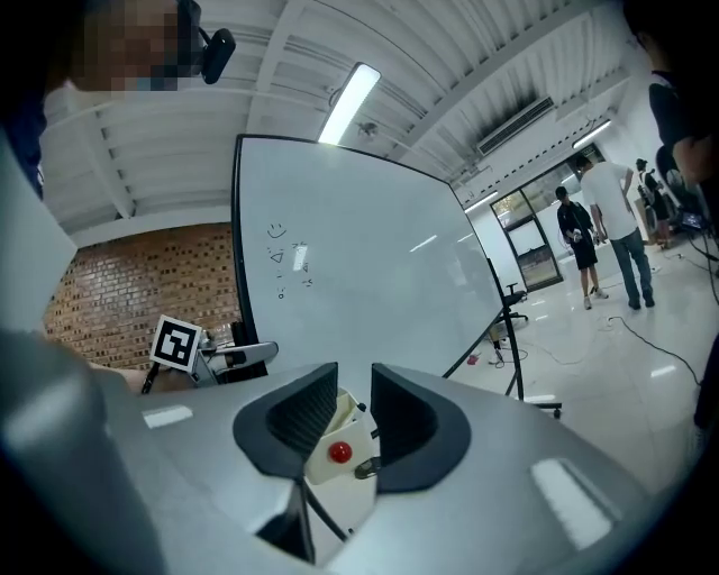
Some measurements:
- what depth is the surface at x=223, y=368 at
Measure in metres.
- Roughly 0.187 metres from the viewpoint.
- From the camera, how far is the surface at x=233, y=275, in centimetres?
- About 135.8 centimetres from the camera.
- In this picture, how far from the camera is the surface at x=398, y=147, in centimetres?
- About 164.3 centimetres.
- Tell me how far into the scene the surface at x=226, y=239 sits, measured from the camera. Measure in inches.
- 55.0 inches.
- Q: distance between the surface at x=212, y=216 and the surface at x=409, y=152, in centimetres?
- Estimated: 224.1 centimetres.
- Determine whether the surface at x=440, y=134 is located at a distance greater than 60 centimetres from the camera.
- Yes.
